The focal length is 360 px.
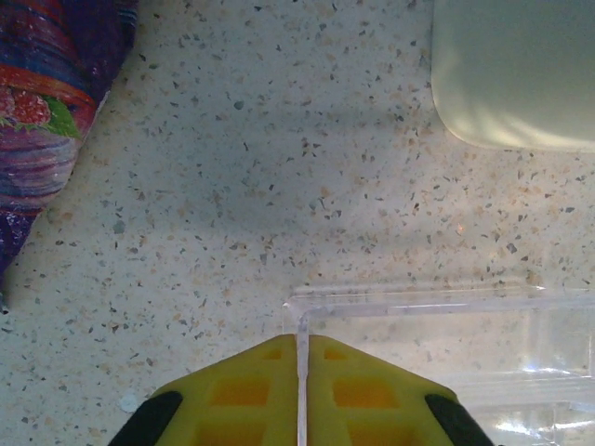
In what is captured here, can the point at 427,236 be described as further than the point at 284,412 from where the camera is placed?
Yes

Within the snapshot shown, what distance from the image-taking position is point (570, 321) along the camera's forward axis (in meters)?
0.155

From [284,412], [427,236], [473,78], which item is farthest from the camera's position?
[427,236]

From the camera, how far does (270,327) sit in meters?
0.144

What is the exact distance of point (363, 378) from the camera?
0.069 meters

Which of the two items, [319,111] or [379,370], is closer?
[379,370]

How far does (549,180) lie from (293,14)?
0.118m

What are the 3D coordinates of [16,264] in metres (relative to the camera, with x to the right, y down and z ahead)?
(-0.104, 0.015, 0.132)

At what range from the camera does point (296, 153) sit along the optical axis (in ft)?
0.440

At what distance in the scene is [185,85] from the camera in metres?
0.127

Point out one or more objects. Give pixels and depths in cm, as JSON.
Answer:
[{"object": "purple snack packet", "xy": [46, 122], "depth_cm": 10.8}]

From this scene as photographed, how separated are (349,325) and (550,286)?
87 mm

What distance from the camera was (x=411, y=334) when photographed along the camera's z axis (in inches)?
5.86

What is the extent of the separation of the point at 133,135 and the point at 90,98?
20 millimetres

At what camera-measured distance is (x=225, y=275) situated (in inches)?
5.47

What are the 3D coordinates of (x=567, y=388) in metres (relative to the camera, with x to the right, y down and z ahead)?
(0.118, 0.073, 0.157)

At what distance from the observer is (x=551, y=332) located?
15.5cm
